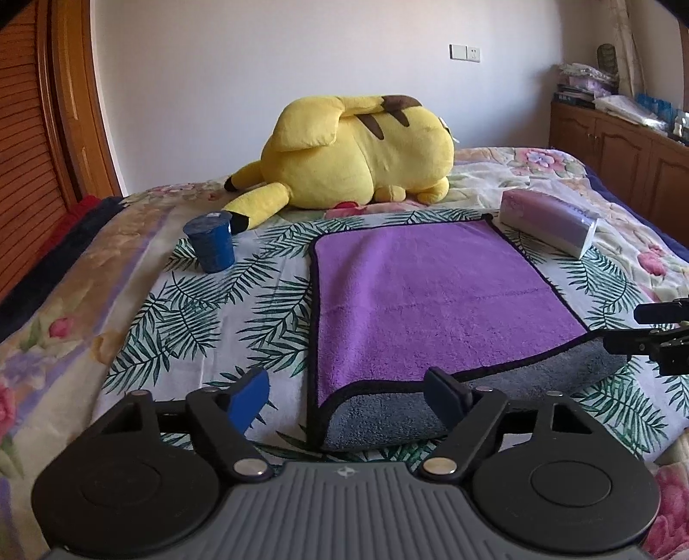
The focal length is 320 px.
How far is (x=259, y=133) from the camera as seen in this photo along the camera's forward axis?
1.37m

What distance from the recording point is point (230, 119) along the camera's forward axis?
129.7 cm

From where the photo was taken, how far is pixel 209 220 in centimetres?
37.7

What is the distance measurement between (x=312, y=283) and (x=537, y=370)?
9.60 inches

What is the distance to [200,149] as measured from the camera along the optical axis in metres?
1.37

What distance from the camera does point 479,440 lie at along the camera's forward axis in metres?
0.07

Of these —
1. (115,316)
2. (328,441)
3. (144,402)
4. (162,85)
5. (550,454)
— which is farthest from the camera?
(162,85)

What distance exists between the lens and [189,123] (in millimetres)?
1270

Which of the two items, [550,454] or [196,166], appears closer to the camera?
[550,454]

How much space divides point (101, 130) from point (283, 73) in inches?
38.66

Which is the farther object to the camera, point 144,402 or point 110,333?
point 110,333

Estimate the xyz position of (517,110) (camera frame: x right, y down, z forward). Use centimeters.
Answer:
(92.4, -102.0, 134.8)

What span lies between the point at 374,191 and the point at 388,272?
0.28m

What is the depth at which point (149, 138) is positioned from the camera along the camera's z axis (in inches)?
50.07

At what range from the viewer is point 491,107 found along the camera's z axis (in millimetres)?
1347

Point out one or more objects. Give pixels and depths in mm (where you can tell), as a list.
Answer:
- tissue pack [549, 220]: 390 mm
- grey underside [388, 418]: 201 mm
- yellow plush toy [358, 151]: 535 mm
- blue cup [210, 248]: 371 mm
- purple towel [426, 297]: 321 mm
- wooden wardrobe [39, 129]

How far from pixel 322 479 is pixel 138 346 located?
316 mm

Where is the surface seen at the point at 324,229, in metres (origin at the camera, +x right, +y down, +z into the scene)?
(-0.034, -0.102, 0.471)
